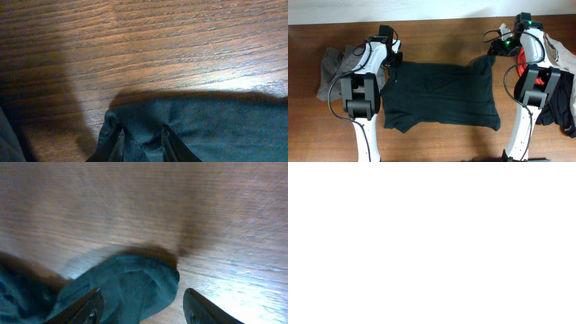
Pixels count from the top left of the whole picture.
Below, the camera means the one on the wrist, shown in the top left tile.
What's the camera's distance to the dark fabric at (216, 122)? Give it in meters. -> 0.101m.
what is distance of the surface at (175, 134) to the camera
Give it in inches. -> 3.1in.
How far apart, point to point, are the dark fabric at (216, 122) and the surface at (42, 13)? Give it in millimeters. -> 126mm.
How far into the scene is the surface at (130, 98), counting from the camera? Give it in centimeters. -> 9.4cm.
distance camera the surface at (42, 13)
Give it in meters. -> 0.078m.
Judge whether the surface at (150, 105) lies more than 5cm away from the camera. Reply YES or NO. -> YES.
